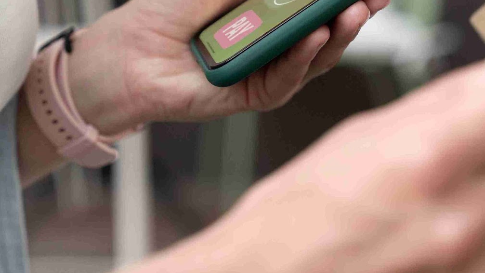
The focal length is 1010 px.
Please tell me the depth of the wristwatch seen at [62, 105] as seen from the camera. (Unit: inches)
19.1 inches

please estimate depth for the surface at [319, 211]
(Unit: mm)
266 millimetres

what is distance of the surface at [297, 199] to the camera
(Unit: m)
0.268 metres

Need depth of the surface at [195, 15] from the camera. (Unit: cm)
50.4 centimetres

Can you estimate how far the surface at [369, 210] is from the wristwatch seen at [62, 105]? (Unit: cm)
25.9 centimetres

